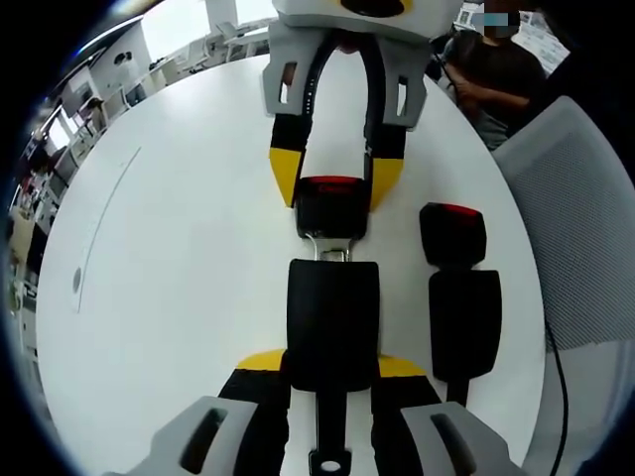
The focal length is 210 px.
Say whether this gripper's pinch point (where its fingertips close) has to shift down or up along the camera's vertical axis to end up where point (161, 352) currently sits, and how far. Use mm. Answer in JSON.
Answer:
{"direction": "down", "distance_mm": 23}

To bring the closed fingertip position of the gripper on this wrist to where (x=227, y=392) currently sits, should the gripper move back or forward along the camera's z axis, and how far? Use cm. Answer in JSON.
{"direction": "back", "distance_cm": 5.4}

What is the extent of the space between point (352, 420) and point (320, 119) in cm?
29.1

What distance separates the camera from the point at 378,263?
148mm

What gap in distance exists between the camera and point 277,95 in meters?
0.10

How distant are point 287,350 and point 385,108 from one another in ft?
0.50

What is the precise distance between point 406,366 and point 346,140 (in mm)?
207

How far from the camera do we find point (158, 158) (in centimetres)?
20.3

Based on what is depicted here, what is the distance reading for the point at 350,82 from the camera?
260mm

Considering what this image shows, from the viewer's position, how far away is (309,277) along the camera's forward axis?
0.374ft

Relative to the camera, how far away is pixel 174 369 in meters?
0.12

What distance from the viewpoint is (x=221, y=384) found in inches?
4.50

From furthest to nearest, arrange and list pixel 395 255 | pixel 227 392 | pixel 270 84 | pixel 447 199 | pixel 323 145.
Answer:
pixel 323 145 → pixel 447 199 → pixel 395 255 → pixel 270 84 → pixel 227 392

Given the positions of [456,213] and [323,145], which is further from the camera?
[323,145]

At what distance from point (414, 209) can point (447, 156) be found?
104mm

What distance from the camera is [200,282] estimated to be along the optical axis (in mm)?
142

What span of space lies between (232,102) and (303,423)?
1.315ft

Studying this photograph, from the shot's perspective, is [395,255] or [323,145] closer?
[395,255]

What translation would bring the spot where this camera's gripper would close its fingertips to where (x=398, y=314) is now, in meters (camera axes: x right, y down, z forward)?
(0.045, -0.016, 0.019)

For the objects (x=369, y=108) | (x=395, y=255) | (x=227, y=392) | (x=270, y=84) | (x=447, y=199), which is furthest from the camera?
(x=447, y=199)

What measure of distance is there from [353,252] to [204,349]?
0.13 m

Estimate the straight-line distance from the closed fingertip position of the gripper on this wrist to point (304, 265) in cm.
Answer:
5.5

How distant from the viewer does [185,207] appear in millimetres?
168

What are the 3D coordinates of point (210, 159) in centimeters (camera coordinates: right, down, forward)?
(-13.0, -10.6, 19.1)

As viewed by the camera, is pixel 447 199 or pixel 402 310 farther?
pixel 447 199

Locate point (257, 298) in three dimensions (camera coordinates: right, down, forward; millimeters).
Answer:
(-49, 32, 138)

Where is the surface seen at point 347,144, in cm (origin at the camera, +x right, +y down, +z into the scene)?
(2.1, -11.2, 19.4)
